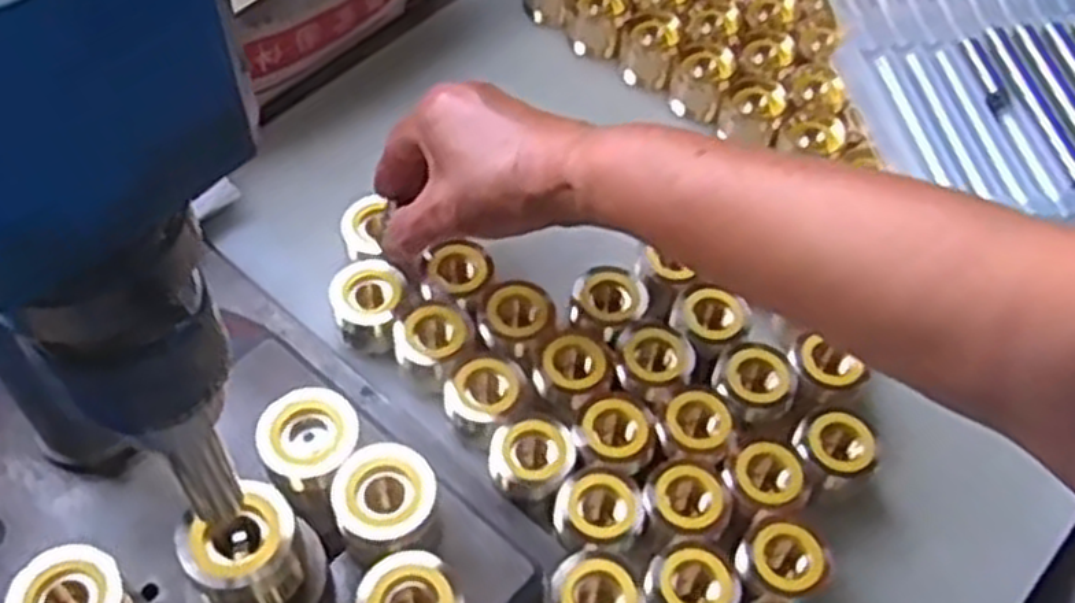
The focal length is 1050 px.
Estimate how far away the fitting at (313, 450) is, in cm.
44.0
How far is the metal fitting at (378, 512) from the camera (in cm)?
42.5
